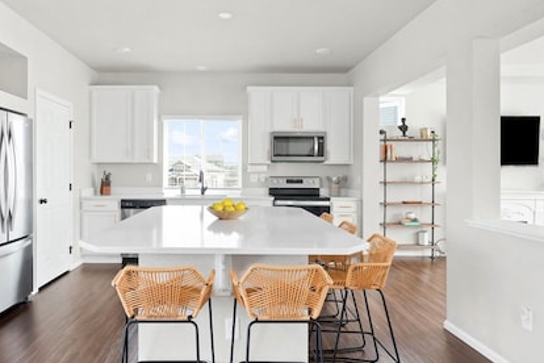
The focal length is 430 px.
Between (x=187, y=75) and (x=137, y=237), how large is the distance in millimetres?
4494

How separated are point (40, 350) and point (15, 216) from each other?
1.28 meters

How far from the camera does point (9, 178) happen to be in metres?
3.40

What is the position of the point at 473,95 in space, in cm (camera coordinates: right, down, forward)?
(141, -61, 318)

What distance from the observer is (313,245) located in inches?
80.7

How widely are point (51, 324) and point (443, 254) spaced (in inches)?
208

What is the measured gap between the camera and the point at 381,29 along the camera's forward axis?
14.6ft

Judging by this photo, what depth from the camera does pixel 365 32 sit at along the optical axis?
14.8 ft

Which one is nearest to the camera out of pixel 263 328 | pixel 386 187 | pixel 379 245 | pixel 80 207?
pixel 263 328

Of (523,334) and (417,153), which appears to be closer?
(523,334)

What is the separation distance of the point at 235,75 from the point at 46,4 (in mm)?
3125

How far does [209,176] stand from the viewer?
249 inches

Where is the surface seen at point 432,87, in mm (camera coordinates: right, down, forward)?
(2314, -1375, 6468)

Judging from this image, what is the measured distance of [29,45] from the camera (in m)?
3.94

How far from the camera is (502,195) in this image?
6188 millimetres

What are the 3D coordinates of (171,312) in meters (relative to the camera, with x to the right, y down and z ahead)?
(-0.47, 0.60, 1.94)

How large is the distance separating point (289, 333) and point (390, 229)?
14.4 feet

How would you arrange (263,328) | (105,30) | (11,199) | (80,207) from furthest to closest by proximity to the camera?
(80,207) → (105,30) → (11,199) → (263,328)

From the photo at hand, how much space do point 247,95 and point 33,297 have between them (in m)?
3.84

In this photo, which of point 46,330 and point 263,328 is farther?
point 46,330

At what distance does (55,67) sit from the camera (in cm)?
460

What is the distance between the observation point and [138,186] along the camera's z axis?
6111mm

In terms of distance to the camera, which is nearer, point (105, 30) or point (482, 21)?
point (482, 21)
